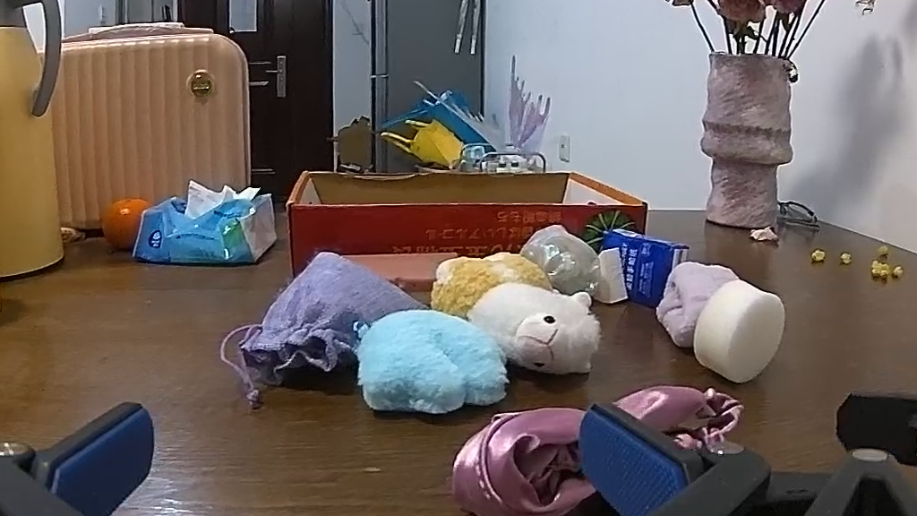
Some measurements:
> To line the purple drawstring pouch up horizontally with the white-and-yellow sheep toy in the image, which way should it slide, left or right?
Right
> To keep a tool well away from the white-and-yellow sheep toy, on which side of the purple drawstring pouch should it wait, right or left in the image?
Left
